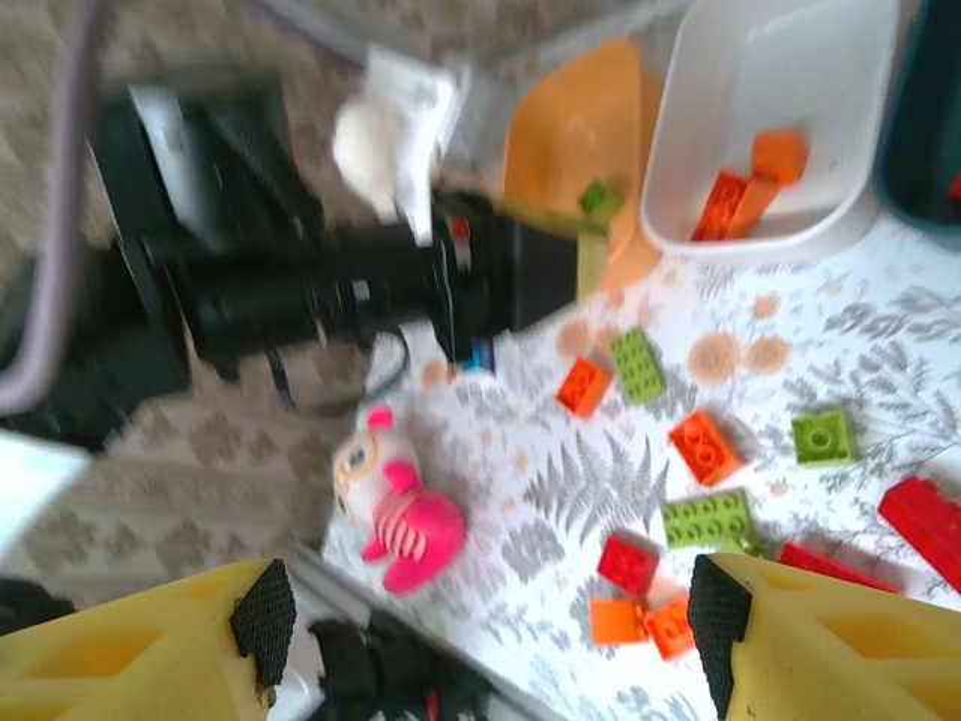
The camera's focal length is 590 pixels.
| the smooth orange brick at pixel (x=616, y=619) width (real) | 4.0 centimeters. |
